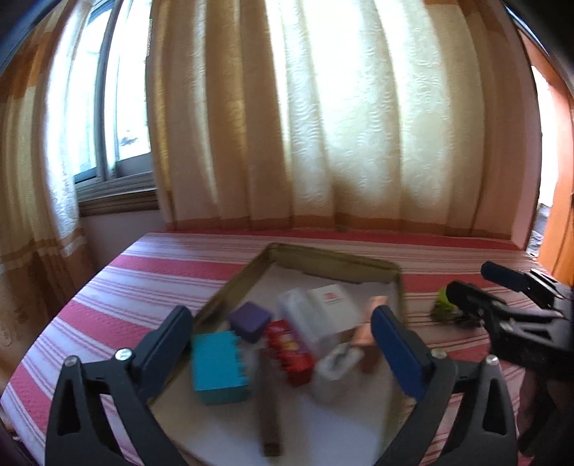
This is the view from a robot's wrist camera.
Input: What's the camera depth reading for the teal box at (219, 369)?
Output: Roughly 15.3 cm
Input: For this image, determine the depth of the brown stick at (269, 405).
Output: Roughly 15.2 cm
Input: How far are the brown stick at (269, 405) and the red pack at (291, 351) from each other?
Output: Roughly 5.4 cm
